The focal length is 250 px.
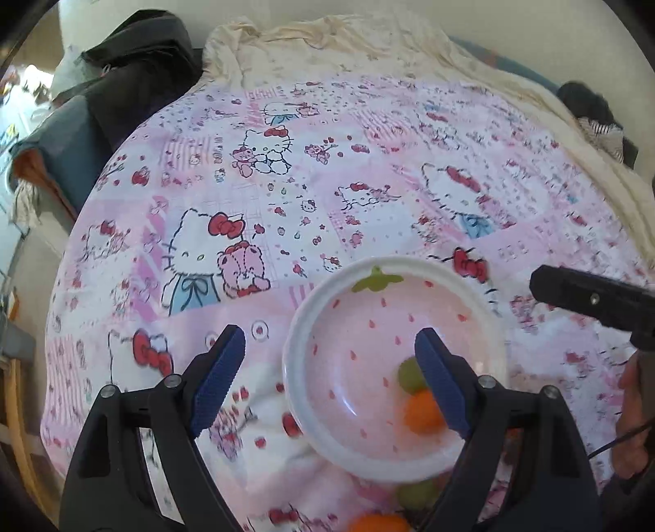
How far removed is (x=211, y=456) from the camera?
13.5cm

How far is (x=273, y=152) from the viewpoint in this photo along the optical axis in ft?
1.121

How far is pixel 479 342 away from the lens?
20.3 cm

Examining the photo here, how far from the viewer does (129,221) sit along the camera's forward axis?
0.743ft

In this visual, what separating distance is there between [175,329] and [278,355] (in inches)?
3.71

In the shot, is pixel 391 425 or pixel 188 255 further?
pixel 188 255

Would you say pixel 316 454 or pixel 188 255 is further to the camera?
pixel 188 255

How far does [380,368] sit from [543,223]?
1.054 feet

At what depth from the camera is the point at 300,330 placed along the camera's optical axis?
0.641 feet

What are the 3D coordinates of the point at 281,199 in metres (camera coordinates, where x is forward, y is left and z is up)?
(0.286, 0.057, 0.074)

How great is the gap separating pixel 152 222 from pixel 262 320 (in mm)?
178

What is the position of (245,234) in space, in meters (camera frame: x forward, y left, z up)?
(0.249, 0.086, 0.029)

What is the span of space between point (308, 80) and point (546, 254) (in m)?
0.721

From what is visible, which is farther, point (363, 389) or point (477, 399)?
point (363, 389)

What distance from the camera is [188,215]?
26.1cm

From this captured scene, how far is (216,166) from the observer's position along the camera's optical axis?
0.309 meters

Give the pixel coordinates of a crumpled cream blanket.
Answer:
[327, 44]

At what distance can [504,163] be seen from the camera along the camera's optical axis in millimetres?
360
